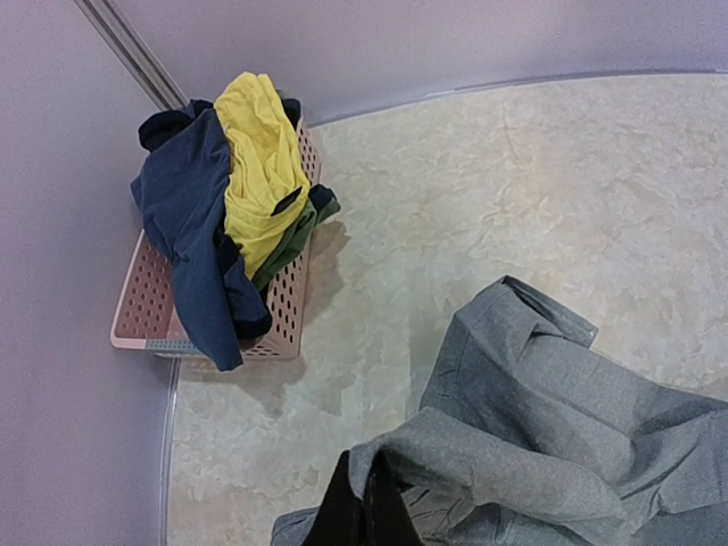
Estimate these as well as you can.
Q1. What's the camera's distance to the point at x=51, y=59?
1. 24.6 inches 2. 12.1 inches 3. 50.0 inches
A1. 2

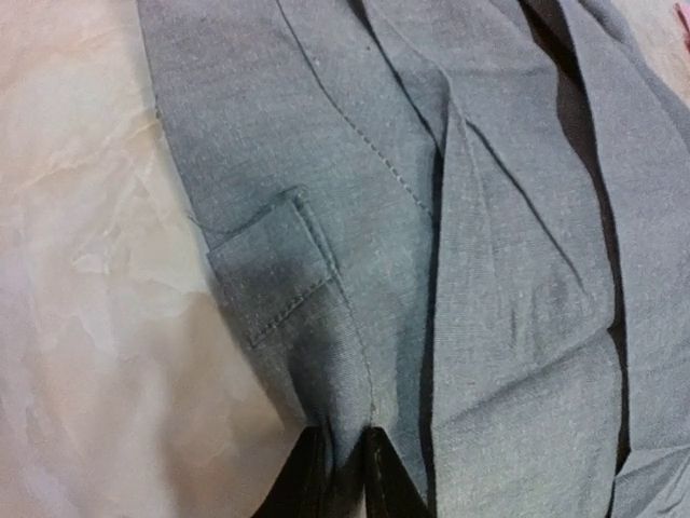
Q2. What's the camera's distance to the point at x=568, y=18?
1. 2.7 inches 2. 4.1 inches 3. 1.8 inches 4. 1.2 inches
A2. 2

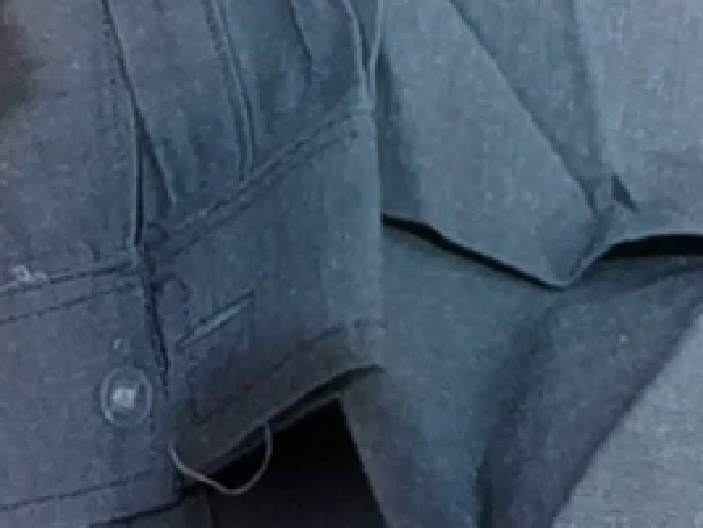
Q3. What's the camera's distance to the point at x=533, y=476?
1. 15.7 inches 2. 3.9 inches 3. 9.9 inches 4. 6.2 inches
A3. 4

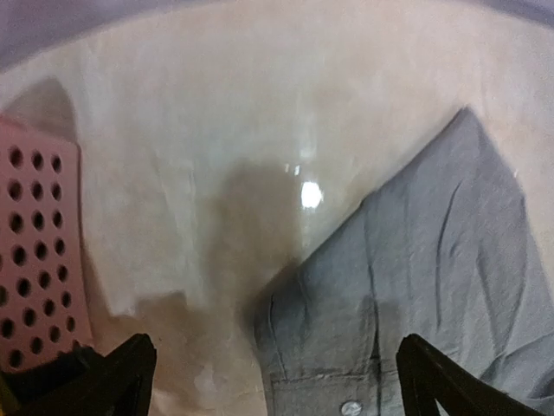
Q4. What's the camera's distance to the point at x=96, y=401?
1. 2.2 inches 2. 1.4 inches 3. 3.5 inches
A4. 1

